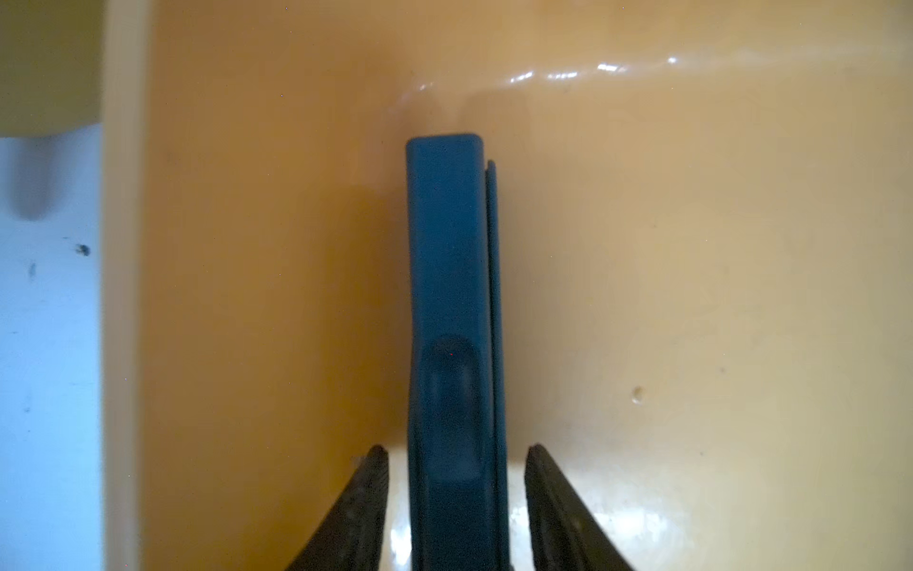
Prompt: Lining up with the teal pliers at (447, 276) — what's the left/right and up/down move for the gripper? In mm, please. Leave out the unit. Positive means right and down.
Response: (-2, -53)

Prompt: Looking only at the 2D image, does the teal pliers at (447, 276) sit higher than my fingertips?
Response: Yes

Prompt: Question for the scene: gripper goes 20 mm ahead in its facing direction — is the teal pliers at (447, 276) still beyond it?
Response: No

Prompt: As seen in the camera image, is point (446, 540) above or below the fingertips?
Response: Below

